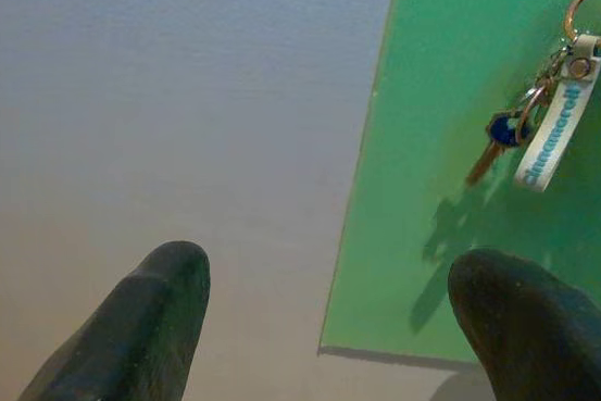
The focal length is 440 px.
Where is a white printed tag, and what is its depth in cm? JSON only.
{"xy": [570, 90], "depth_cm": 22.2}
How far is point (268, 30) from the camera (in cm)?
22.4
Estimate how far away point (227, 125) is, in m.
0.27
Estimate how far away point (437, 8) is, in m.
0.21
